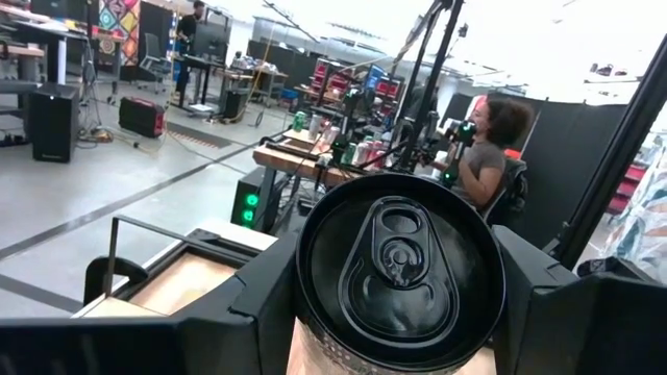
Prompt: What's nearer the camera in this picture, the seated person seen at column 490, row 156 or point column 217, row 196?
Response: the seated person seen at column 490, row 156

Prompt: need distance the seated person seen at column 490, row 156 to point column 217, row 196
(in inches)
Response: about 92.2 in

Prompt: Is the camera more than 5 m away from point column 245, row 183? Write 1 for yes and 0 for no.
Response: 0

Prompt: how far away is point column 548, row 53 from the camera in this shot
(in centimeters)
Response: about 462.2 cm

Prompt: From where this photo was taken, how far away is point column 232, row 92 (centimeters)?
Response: about 533.8 cm

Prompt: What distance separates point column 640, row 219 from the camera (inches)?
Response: about 83.6 in

